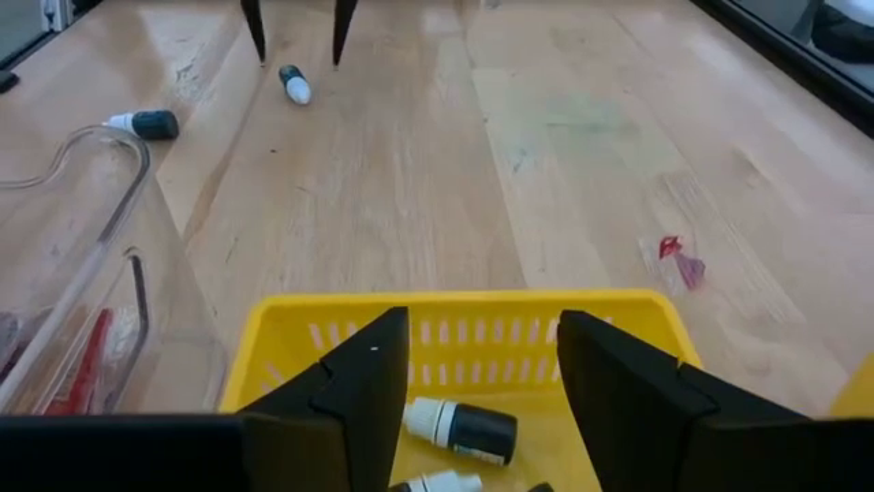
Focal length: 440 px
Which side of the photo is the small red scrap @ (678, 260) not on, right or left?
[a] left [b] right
a
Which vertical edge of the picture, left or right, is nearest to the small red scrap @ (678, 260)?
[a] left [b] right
b
